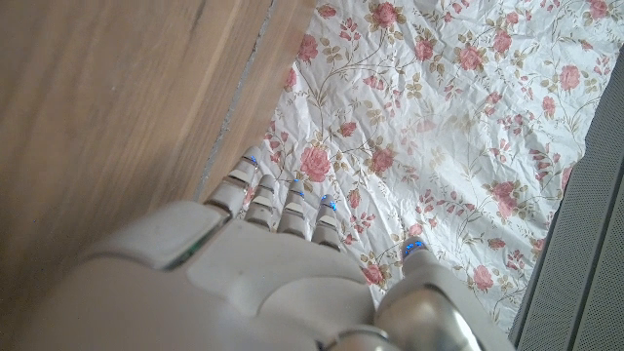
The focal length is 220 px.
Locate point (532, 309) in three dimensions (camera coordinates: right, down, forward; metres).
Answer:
(1.150, 0.618, 1.159)

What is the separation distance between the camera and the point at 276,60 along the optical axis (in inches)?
15.32

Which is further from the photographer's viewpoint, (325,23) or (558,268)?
(558,268)

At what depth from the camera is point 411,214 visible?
581mm

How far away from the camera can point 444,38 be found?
21.71 inches

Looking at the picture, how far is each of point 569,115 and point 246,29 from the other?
2.843 ft

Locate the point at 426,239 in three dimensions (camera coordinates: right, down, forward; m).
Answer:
(0.295, 0.138, 0.581)

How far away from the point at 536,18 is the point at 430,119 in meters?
0.379

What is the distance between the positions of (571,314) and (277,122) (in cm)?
155.5

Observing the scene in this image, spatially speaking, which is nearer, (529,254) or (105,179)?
(105,179)

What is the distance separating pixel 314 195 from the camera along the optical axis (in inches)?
21.64

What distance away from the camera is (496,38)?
0.562 metres

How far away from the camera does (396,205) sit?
575 millimetres

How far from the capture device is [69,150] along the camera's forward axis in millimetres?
106

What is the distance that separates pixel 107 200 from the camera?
0.140 meters

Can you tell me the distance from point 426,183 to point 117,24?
61.7 cm

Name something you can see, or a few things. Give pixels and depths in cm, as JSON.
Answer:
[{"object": "floral curtain", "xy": [440, 116], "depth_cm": 57.4}]

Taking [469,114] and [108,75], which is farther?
[469,114]
